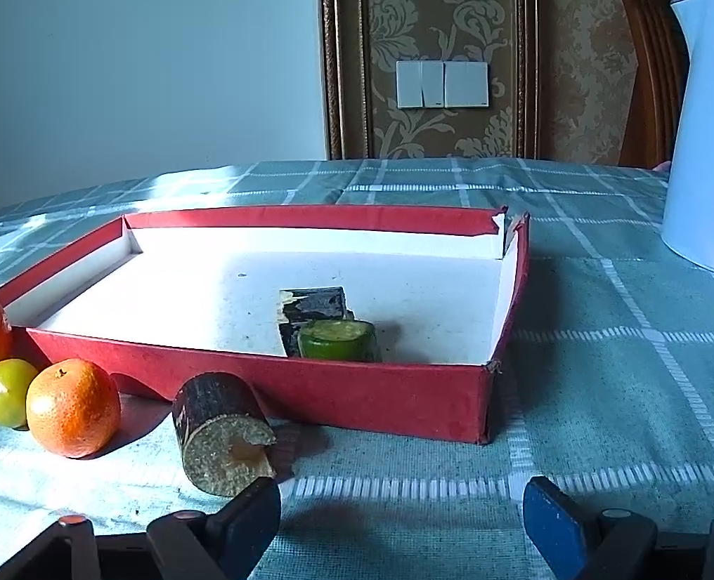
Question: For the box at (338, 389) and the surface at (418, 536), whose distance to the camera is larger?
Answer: The box at (338, 389) is farther.

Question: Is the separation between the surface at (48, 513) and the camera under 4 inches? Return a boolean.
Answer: false

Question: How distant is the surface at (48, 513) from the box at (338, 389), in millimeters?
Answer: It's about 126 millimeters.

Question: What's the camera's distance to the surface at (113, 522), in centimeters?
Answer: 16.0 centimeters, roughly.

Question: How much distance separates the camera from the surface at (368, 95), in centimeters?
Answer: I'd say 89.8 centimeters.

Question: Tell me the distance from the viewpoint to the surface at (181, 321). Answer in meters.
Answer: Somewhere near 0.300 meters.

